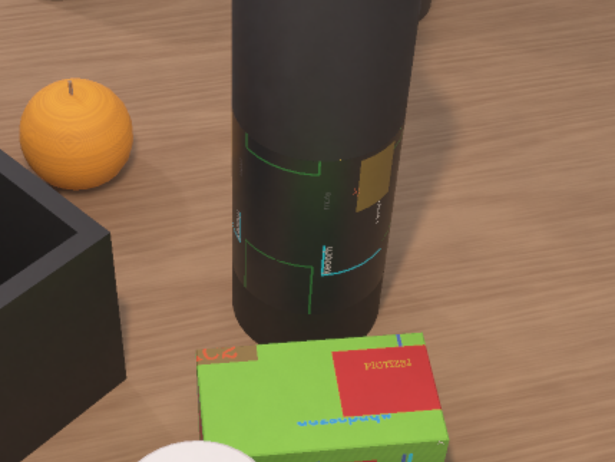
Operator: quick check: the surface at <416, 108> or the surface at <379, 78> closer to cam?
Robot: the surface at <379, 78>
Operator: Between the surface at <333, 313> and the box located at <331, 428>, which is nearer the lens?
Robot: the box located at <331, 428>
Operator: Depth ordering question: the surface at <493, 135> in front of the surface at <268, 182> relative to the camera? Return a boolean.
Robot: false
